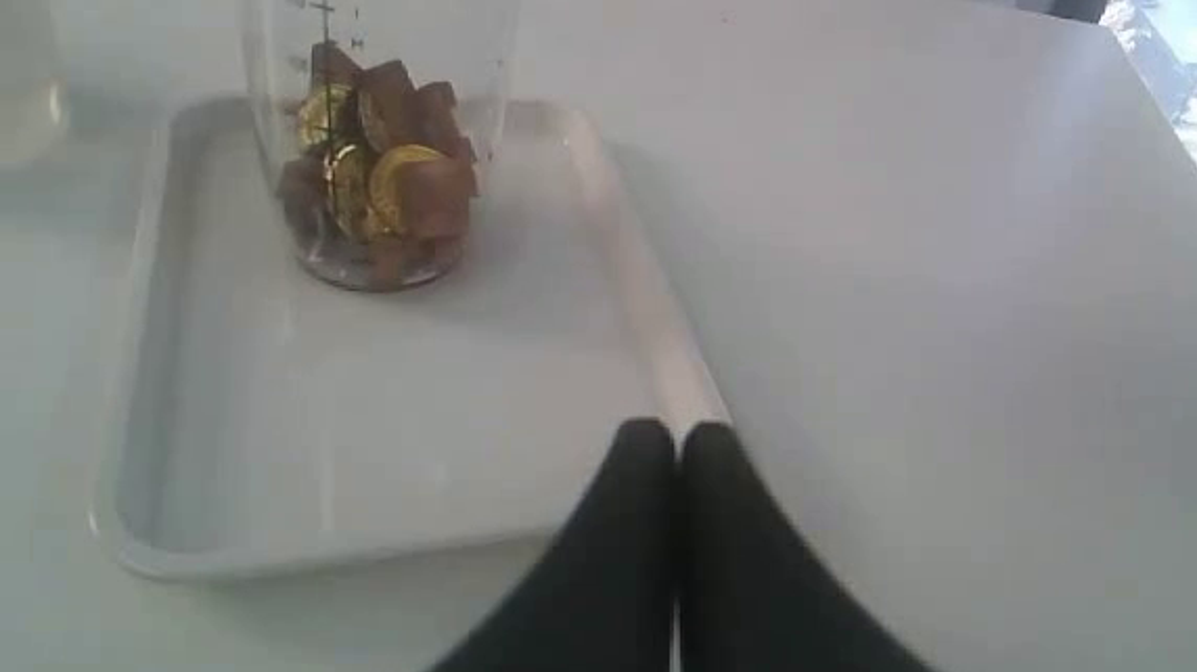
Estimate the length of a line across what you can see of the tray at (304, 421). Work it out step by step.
True size ≈ 19.3 cm
Opposite edges: (124, 340), (693, 340)
Size in pixels = 693 − 124 = 569 px
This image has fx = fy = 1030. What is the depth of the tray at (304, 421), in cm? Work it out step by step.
Depth = focal length × true size ÷ size in pixels = 1030 × 19.3 ÷ 569 = 34.9 cm
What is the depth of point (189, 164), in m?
0.42
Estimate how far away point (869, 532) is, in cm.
34.0
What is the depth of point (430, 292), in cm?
39.1
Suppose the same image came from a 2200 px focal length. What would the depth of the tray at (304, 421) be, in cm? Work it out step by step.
Depth = focal length × true size ÷ size in pixels = 2200 × 19.3 ÷ 569 = 74.6 cm
